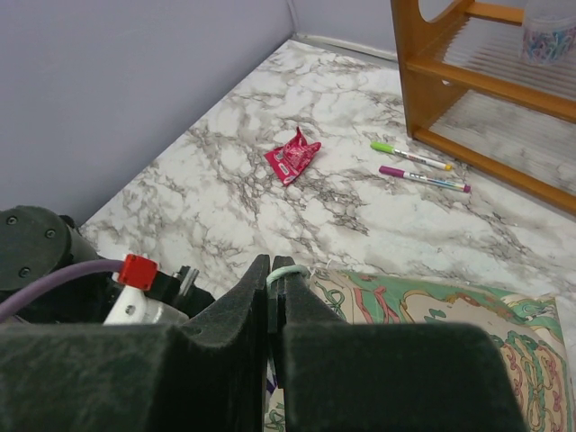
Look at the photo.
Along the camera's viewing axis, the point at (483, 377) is 0.032 metres out.
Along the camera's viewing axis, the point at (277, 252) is 0.581 metres out.
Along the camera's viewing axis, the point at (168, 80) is 0.809 metres out.
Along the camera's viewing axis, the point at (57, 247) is 0.218 metres out.
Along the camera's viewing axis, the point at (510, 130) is 0.548 metres out.
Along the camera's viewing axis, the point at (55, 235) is 0.222 metres out.
